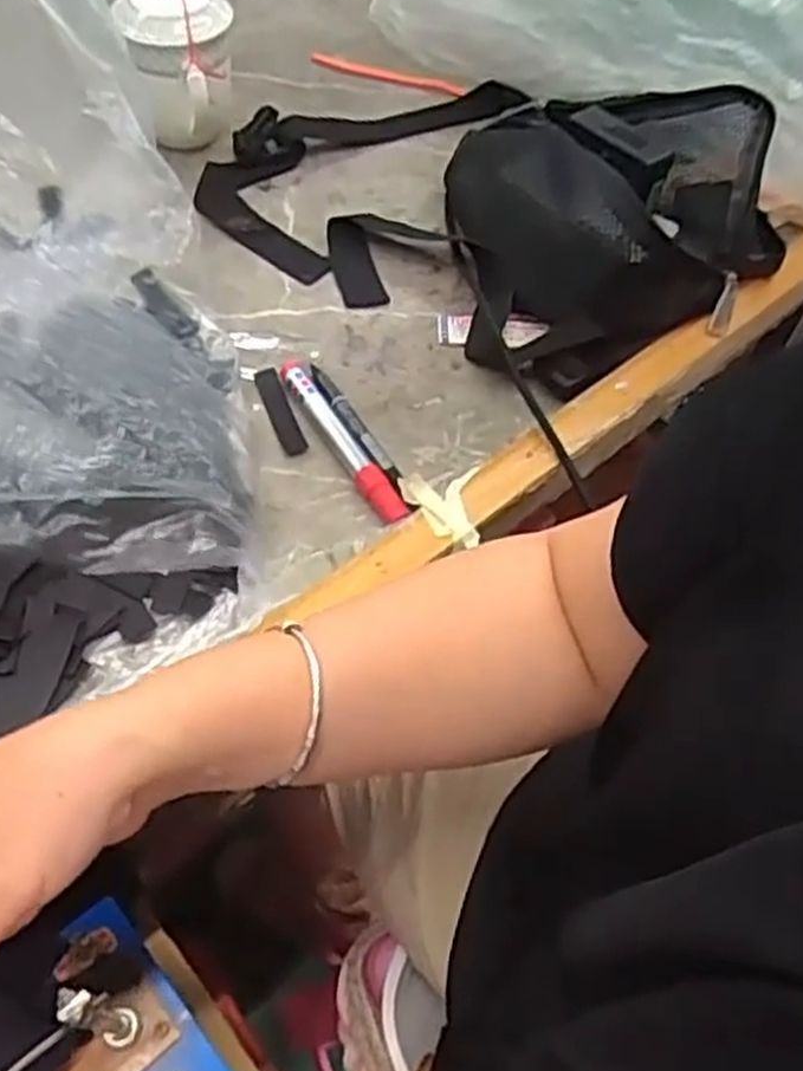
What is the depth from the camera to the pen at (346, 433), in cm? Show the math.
Opposite edges: (290, 360), (405, 520)
Physical span parallel to the image plane ~ 11.9 cm
Apparent span = sqrt((405 - 290)**2 + (520 - 360)**2) = 197 px
Focal length ~ 910 px
Depth = focal length * physical span / apparent span = 910 * 11.9 / 197 = 55.0 cm
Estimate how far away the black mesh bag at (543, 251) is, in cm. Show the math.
Opposite edges: (192, 199), (587, 492)
Physical span parallel to the image plane ~ 35.1 cm
Apparent span = sqrt((587 - 192)**2 + (492 - 199)**2) = 492 px
Depth = focal length * physical span / apparent span = 910 * 35.1 / 492 = 64.9 cm
